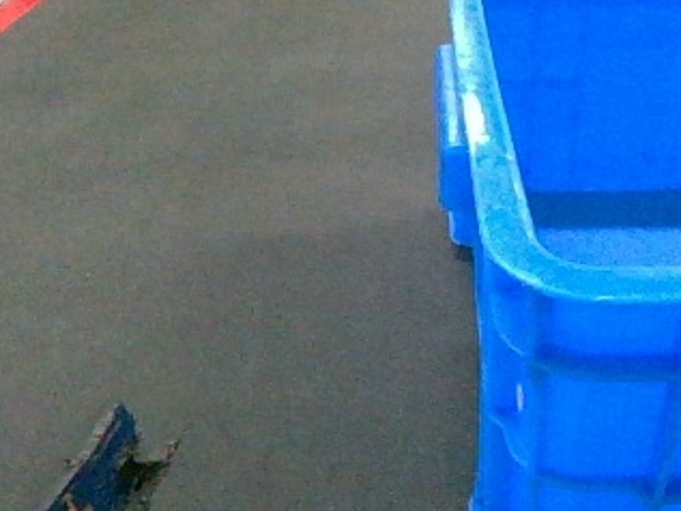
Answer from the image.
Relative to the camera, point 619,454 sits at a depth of 24.5 centimeters.
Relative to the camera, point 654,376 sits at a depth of 22.0 centimeters.
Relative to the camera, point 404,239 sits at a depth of 54.4 centimeters.
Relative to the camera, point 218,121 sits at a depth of 71.7 centimeters.
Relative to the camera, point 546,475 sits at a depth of 25.5 centimeters.
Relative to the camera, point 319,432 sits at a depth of 40.7 centimeters.
